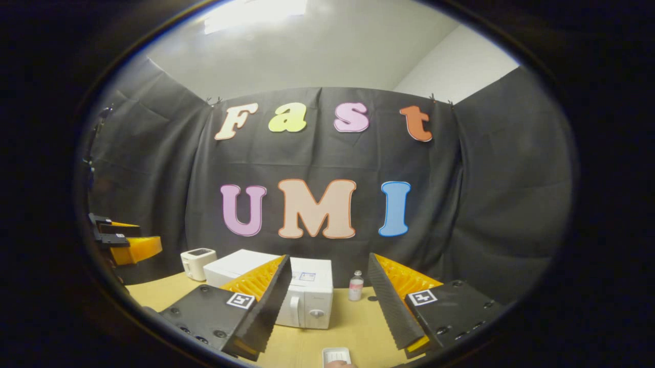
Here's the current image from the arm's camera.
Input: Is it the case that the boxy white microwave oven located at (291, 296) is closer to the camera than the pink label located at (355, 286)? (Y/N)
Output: Y.
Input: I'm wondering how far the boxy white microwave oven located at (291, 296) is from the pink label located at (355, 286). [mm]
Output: Approx. 346 millimetres.
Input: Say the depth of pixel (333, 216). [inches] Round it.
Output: Approx. 29 inches.
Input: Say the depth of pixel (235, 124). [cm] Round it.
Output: Approx. 82 centimetres.
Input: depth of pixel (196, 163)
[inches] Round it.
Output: Approx. 30 inches.
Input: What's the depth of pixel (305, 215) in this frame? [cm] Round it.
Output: Approx. 73 centimetres.
